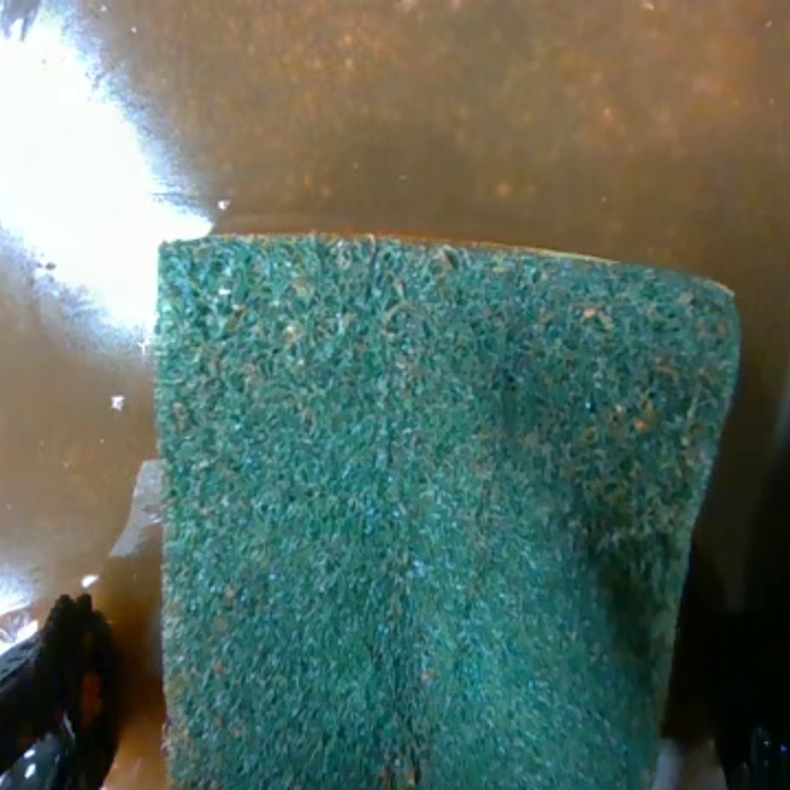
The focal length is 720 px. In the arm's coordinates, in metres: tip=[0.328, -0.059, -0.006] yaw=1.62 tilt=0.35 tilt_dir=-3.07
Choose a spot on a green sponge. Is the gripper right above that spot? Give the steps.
Green sponge: pixel (433, 505)
Where the gripper would land: (406, 649)
Gap right in the picture: about 0.003 m
Gap up in the picture: about 0.024 m
Picture right, in the arm's axes = (cos(yaw), sin(yaw)) = (cos(1.62), sin(1.62)) = (-0.049, 0.999)
Picture up, in the arm's axes = (-sin(yaw), cos(yaw)) = (-0.999, -0.049)
Move = gap right * picture right + gap up * picture up = 0.003 * (-0.049, 0.999) + 0.024 * (-0.999, -0.049) = (-0.024, 0.002) m
New position = tip + move = (0.328, -0.059) + (-0.024, 0.002) = (0.304, -0.057) m
Distance to move = sqrt((-0.024)^2 + 0.002^2) = 0.024 m
Lined up (within 0.02 m)? 0.024 >= 0.02, so no
